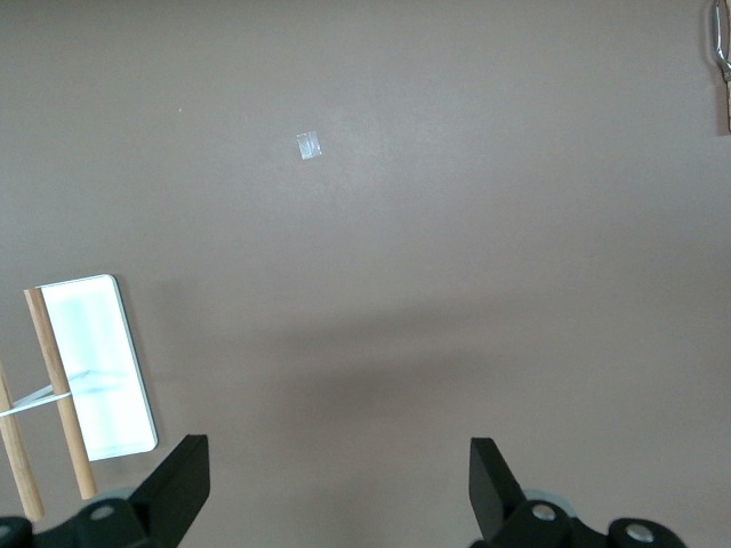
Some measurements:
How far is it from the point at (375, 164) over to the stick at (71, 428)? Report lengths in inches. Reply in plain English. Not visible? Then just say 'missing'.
17.8 inches or so.
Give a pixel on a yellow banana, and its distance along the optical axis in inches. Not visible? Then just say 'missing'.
missing
